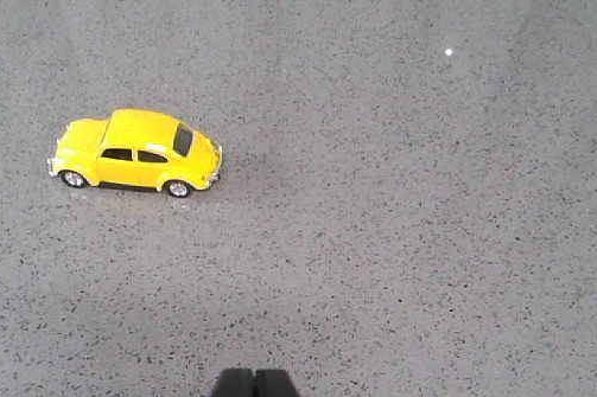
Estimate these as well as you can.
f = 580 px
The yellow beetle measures 4.8 cm across.
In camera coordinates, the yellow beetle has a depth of 35.9 cm.
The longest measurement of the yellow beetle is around 10.5 cm.
